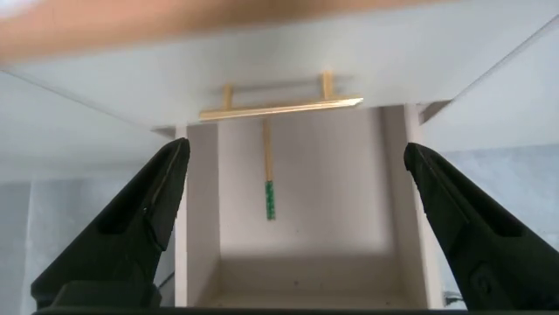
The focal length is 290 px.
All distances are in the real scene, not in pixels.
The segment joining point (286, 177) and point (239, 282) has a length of 8.2 in.
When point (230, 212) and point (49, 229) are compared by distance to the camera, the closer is point (230, 212).
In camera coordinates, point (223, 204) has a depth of 21.1 in.
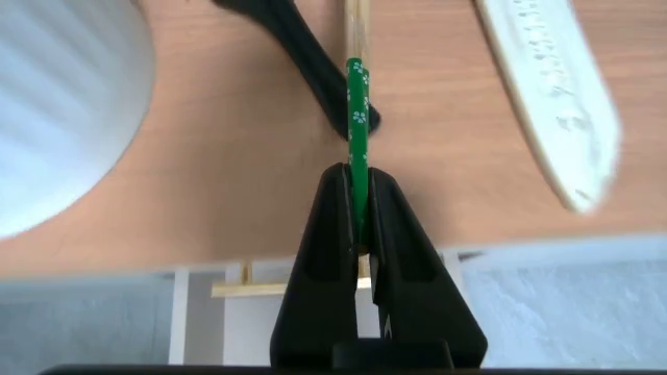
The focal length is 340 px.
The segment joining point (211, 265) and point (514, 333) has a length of 34.7 in.
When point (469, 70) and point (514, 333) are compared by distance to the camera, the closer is point (469, 70).
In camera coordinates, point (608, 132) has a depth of 7.0 in.
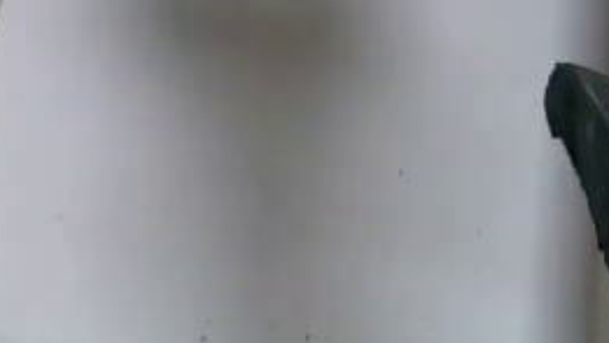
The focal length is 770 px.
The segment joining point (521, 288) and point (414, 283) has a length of 1.9 in.
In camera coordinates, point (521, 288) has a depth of 14.5 in.
